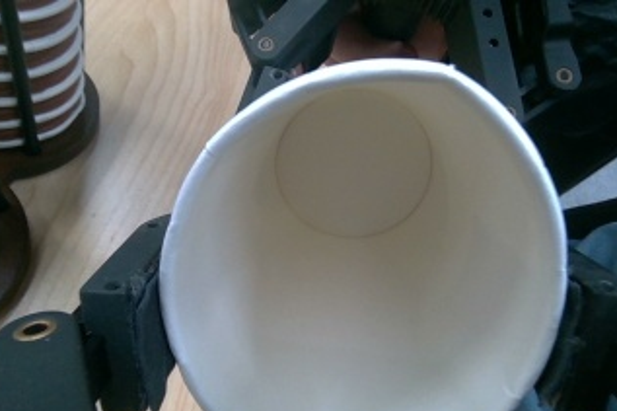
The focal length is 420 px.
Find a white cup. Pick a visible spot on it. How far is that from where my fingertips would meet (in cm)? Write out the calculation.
Where the fingertips would meet: pixel (328, 257), depth ≈ 11.2 cm
White cup: pixel (362, 258), depth ≈ 11.6 cm
Forward = object depth − fingertip depth = 11.6 − 11.2 = 0.4 cm
Right of the fingertips ≈ 1.0 cm
Down from the fingertips ≈ 0.0 cm
Total distance = √(forward² + right² + down²) = √(0.4² + 1.0² + 0.0²) = 1.1 cm
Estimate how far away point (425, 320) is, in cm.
8.7
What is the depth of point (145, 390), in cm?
6.6
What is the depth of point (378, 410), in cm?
7.9
